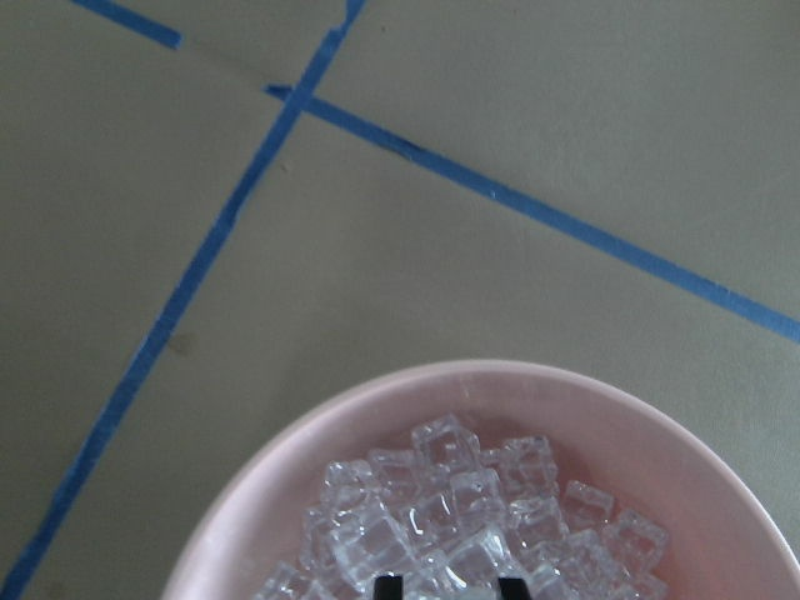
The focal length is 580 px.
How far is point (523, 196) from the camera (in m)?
0.299
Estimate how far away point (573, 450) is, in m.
0.226
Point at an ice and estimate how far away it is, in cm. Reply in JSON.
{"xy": [588, 505], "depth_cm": 22.9}
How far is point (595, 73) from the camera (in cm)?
31.6
